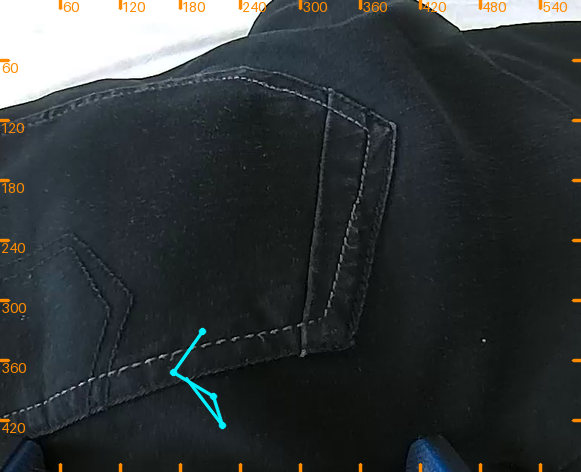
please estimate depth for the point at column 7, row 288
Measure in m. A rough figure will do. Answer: 0.13
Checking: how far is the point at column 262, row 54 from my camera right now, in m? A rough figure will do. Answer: 0.18
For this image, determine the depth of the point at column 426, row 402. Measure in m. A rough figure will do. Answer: 0.12
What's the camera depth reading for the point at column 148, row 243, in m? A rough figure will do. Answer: 0.13
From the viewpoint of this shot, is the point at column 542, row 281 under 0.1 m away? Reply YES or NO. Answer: NO
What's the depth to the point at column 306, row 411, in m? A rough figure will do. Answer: 0.11
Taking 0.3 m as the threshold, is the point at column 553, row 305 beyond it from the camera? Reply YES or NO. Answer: NO
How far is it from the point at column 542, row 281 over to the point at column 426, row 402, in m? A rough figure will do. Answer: 0.06
